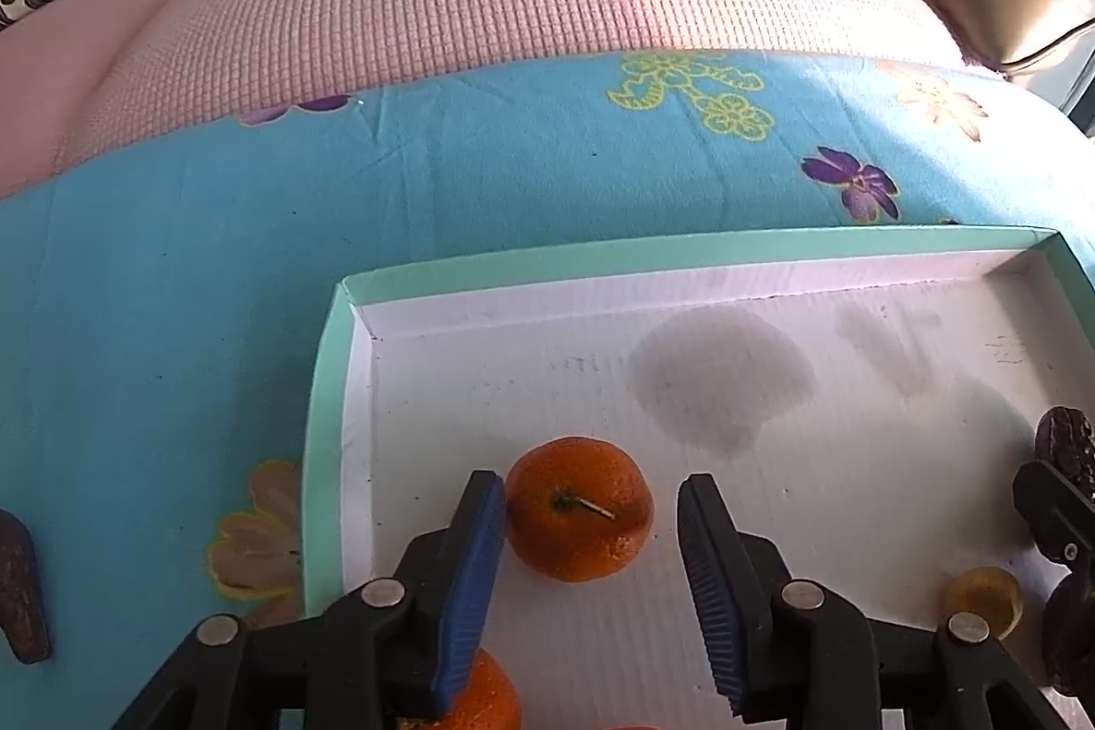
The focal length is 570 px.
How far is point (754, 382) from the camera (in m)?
0.17
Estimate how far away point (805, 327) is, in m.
0.19
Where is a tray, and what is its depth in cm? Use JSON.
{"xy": [860, 385], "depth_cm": 17.6}
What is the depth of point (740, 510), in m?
0.15
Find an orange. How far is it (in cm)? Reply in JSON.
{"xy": [578, 501], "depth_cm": 12.4}
